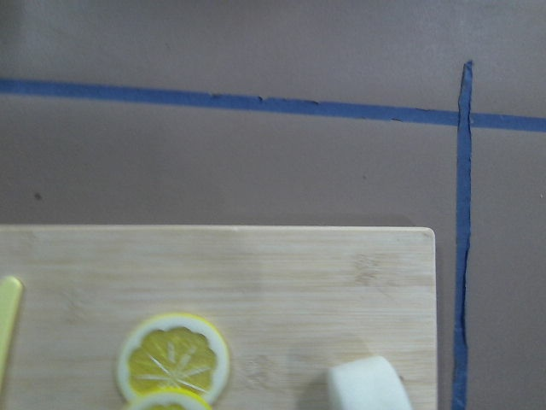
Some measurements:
i need the depth for the point at (238, 172)
A) 5.6 in B) 9.6 in
Answer: B
Find the distance between the point at (243, 191) and the camera.
A) 15.2 in B) 9.6 in
Answer: B
How far from the point at (535, 366) is the point at (238, 172)?
A) 8.9 in B) 1.3 in C) 4.7 in D) 2.4 in
Answer: A
I want to know how far the point at (372, 353) is from the camera.
A) 2.3 in B) 4.6 in C) 18.6 in D) 9.2 in
Answer: D
How much distance lies between the point at (157, 226) and the point at (372, 353), point to point?
A) 5.8 in B) 3.8 in C) 8.8 in
Answer: A
If you measured straight from the point at (228, 342) to the point at (280, 260) with a ruler, what would you get?
A) 2.2 in B) 1.3 in C) 3.6 in
Answer: A
depth of the point at (535, 366)
A) 20.5 in B) 9.9 in
Answer: B
